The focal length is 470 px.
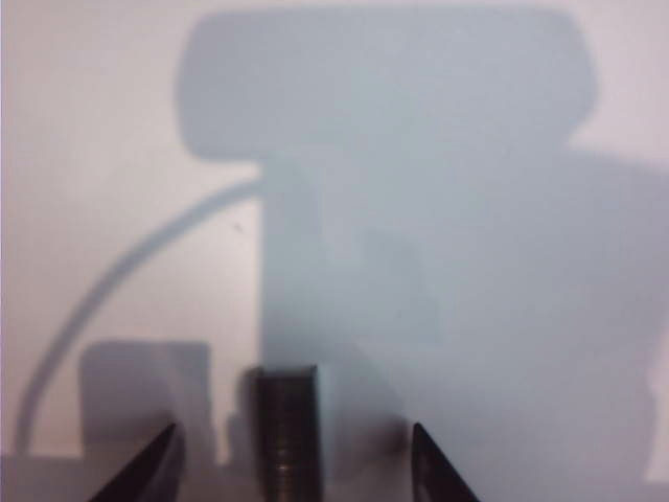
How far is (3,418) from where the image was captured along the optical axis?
0.362 feet

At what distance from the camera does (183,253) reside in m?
0.101

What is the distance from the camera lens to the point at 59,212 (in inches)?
4.00

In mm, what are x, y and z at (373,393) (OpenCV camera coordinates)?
(7, 31, 103)

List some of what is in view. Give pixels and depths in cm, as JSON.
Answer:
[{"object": "staples", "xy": [287, 433], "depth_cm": 9.9}]

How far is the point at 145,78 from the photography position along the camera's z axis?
0.096m

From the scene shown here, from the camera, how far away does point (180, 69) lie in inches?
3.75

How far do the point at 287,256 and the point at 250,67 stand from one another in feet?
0.126

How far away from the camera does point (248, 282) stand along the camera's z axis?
0.101 metres

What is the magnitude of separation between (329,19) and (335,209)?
37 millimetres

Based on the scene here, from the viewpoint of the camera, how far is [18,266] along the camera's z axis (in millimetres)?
104

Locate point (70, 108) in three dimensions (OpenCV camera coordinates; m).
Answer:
(-0.055, -0.029, 0.098)

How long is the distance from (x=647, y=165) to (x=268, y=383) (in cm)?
8.7

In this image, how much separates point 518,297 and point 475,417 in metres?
0.028

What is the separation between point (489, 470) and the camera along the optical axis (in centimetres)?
10.4
